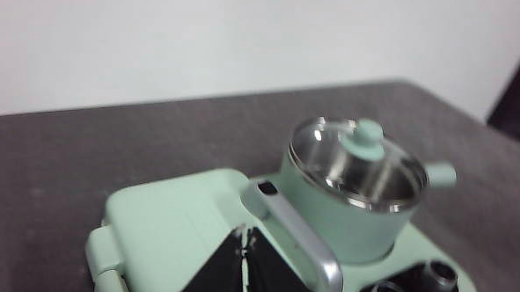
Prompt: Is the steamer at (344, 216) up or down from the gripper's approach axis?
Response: down

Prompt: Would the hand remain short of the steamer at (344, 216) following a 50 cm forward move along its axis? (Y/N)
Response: N

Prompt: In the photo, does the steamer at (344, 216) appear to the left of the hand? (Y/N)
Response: N

